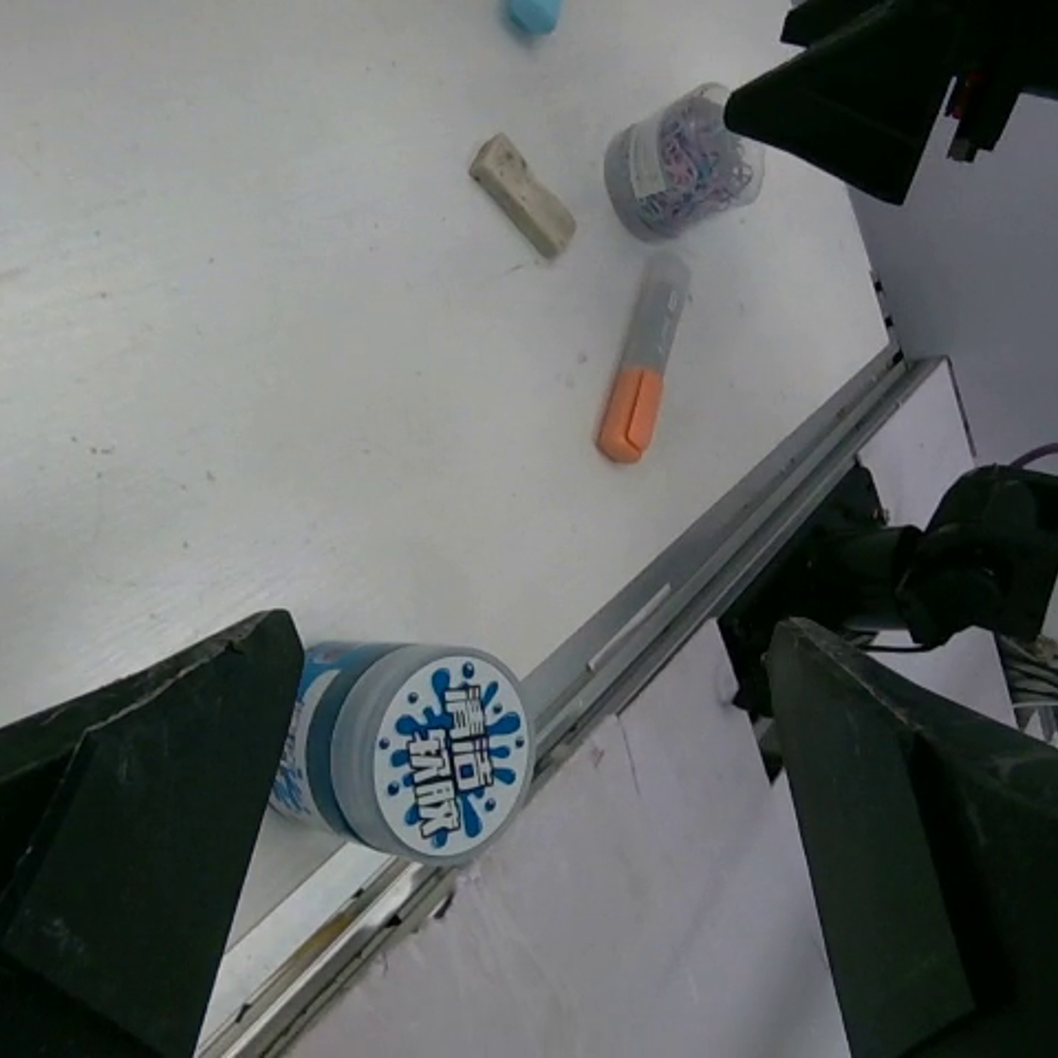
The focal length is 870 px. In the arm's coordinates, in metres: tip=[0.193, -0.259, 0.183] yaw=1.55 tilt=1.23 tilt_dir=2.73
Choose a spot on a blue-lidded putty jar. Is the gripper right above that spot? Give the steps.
Blue-lidded putty jar: at (408, 748)
Where the gripper would land: (151, 656)
Error right in the image ≈ 0.047 m
Error up in the image ≈ -0.026 m
Image right, in the arm's axes = (cos(yaw), sin(yaw)) = (cos(1.55), sin(1.55)) = (0.021, 1.000)
Image up, in the arm's axes = (-sin(yaw), cos(yaw)) = (-1.000, 0.021)
Move = error right × image right + error up × image up = 0.047 × (0.021, 1.000) + (-0.026) × (-1.000, 0.021) = (0.027, 0.046) m
Goal = tip + move = (0.193, -0.259) + (0.027, 0.046) = (0.220, -0.213) m
Length of the move = √(0.027² + 0.046²) = 0.053 m
Lined up (within 0.02 m)? 0.053 ≥ 0.02, so no
